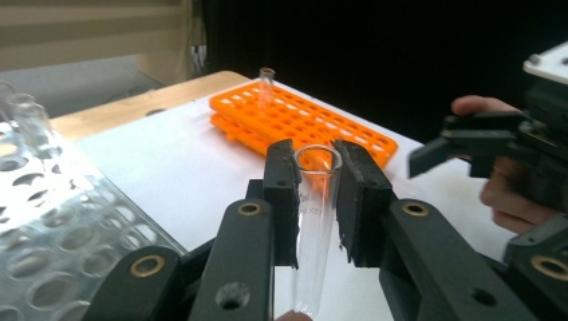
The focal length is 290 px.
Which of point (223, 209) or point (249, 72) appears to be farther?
point (249, 72)

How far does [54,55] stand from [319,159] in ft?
5.34

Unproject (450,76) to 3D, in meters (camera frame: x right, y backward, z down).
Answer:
(0.535, -0.916, -0.264)

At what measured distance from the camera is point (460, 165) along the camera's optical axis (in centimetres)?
46.5

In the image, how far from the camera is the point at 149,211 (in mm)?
287

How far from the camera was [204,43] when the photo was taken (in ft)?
5.79

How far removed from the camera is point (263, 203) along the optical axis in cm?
7.6

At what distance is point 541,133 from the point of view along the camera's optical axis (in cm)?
21.4

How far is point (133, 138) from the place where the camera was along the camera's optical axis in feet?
1.24

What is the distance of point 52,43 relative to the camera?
1.25 metres

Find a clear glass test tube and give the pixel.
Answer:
[314,221]

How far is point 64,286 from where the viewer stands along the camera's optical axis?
0.487 ft

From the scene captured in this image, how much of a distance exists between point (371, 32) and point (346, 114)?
0.65 m

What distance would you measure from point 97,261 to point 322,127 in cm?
29.0

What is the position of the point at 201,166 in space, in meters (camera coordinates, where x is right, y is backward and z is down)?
(-0.100, -0.358, 0.008)

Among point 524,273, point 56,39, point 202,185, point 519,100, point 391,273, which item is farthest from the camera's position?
point 56,39

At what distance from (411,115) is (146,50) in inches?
55.22

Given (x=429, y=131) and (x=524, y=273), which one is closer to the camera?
(x=524, y=273)
